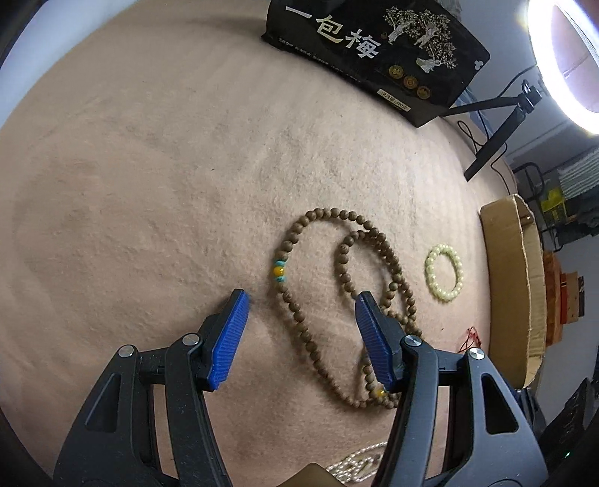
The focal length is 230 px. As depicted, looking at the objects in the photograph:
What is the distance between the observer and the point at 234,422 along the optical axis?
96 millimetres

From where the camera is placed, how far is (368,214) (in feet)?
0.550

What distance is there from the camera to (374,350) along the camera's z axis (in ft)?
0.266

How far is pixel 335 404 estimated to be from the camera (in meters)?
0.120

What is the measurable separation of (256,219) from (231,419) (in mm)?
121

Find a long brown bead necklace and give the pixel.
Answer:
[344,278]

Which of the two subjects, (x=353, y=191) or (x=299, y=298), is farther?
(x=353, y=191)

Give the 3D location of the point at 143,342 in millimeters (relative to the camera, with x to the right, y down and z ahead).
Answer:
(-83, 56, 92)

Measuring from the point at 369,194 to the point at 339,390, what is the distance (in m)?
0.144

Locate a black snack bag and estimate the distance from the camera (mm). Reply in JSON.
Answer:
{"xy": [374, 48], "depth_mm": 178}

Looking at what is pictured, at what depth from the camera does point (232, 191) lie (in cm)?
13.3

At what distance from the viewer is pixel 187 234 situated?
0.117 metres

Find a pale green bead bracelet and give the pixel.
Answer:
[444, 271]

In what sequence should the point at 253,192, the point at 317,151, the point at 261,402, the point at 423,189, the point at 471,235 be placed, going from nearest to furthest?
the point at 261,402, the point at 253,192, the point at 317,151, the point at 423,189, the point at 471,235

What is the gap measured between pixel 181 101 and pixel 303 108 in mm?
101

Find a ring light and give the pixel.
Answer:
(561, 56)

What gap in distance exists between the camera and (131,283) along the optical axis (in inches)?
3.85

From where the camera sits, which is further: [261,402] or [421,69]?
[421,69]

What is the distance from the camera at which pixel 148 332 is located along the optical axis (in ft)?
0.310

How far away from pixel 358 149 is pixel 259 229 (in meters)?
0.116

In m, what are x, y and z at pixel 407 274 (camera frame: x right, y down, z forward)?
(0.085, 0.030, 0.167)
